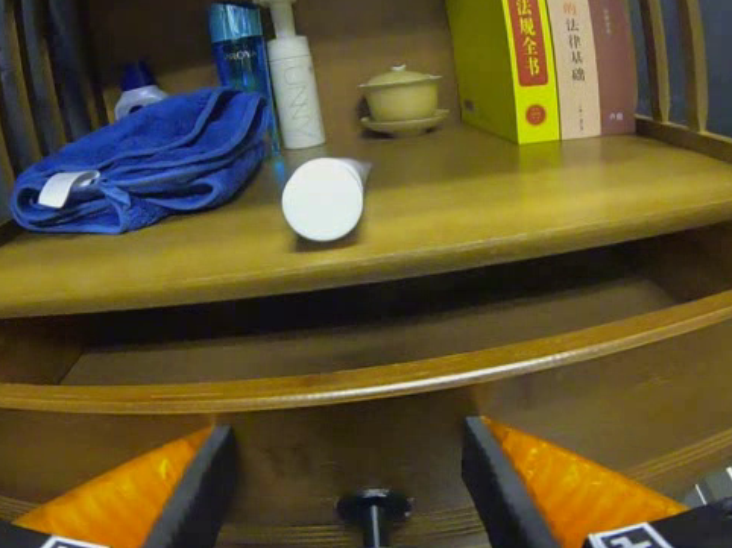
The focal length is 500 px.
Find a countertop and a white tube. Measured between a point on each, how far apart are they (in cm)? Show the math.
Countertop: at (515, 211), depth ≈ 25.2 cm
White tube: at (325, 196), depth ≈ 23.3 cm
Offset in the image plane ≈ 9.9 cm
Depth offset = 25.2 - 23.3 = 1.9 cm
Distance = sqrt(offset in the image plane^2 + depth offset^2) = sqrt(9.9^2 + 1.9^2) = 10.1 cm
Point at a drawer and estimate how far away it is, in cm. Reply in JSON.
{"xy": [394, 384], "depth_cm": 13.7}
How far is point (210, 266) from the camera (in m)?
0.240
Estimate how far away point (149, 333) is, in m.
0.409
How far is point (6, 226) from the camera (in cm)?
34.3
